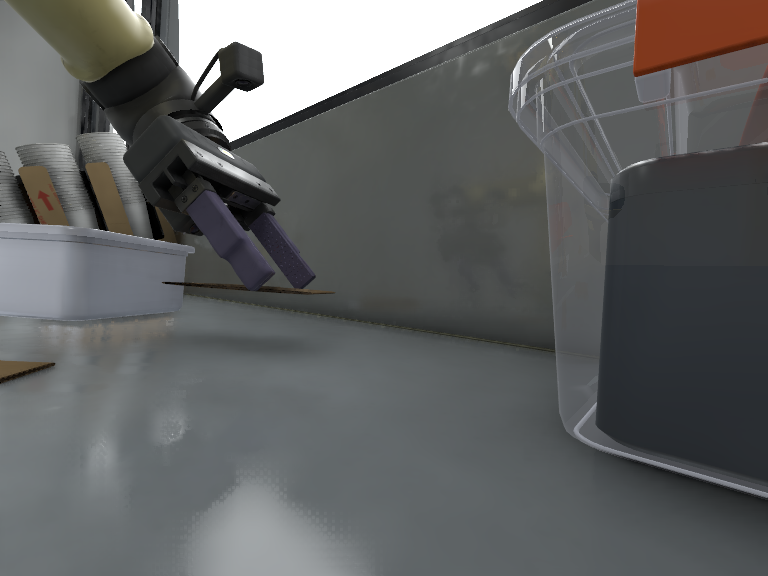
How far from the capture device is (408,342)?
0.337m

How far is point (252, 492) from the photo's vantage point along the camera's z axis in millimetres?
87

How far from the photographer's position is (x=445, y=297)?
0.410 m

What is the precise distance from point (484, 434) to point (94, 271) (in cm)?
39.2

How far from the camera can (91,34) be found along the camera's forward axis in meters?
0.252

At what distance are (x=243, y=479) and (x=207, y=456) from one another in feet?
0.059

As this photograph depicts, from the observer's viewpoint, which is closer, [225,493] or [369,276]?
[225,493]

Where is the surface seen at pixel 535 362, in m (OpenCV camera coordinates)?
(0.114, 0.056, 0.276)

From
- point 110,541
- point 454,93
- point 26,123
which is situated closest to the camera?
point 110,541

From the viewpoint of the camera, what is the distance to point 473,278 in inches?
15.29

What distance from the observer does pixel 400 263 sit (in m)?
0.455

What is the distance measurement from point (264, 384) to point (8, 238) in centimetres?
35.0

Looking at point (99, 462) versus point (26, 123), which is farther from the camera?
point (26, 123)

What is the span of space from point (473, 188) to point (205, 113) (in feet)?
0.859

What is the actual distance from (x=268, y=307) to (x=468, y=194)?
0.411 meters

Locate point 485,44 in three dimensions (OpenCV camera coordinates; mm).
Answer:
(112, -268, 402)

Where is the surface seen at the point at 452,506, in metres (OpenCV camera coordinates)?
(0.016, 0.052, 0.087)

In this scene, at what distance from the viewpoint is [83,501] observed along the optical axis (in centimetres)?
8.0

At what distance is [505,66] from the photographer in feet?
1.223

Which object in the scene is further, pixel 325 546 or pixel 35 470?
pixel 35 470

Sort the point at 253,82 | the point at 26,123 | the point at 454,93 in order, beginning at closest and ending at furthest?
the point at 253,82 → the point at 454,93 → the point at 26,123

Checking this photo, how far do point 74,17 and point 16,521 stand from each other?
30.8 centimetres

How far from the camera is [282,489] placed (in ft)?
0.293
